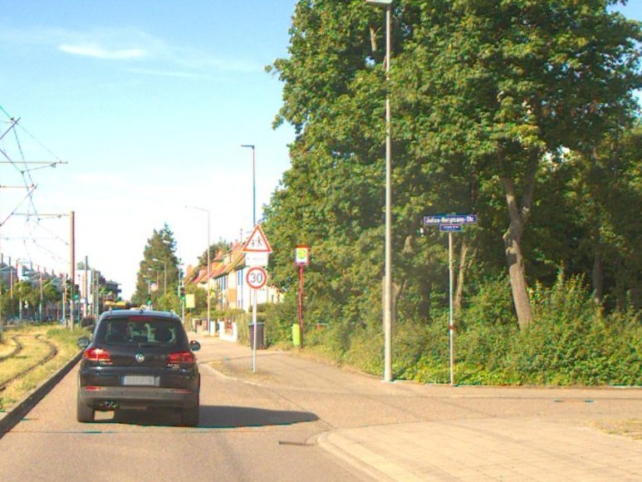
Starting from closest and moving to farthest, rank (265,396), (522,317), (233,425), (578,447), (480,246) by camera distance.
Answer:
(578,447)
(233,425)
(265,396)
(522,317)
(480,246)

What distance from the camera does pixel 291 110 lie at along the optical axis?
142 ft

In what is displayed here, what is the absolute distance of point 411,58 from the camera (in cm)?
3092

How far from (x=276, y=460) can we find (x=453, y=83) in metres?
17.2

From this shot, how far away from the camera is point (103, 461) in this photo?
1449 cm

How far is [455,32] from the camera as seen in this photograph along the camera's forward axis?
30.2m

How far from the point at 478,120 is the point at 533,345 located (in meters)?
5.11

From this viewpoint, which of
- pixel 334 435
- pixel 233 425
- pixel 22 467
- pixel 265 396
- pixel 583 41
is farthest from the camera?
pixel 583 41

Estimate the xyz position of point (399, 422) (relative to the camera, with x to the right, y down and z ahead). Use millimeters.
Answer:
(1203, 2657, 20739)

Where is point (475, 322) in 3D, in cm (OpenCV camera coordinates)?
(388, 197, 3432)

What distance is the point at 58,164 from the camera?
1594 inches

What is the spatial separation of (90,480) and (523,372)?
65.9ft

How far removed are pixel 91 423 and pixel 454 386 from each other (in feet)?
43.8

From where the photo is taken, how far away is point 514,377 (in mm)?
31642

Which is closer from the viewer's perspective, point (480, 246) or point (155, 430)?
point (155, 430)

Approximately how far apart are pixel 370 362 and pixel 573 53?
29.1 feet

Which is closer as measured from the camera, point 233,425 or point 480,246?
point 233,425

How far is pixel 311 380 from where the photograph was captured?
3233 centimetres

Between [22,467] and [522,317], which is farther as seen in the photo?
[522,317]

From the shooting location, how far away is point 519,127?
29.4 metres

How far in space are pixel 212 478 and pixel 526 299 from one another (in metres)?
20.2

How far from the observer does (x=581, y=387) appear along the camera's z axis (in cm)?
3096

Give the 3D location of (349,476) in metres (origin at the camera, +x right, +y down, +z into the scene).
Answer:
(0.30, 2.35, 14.06)
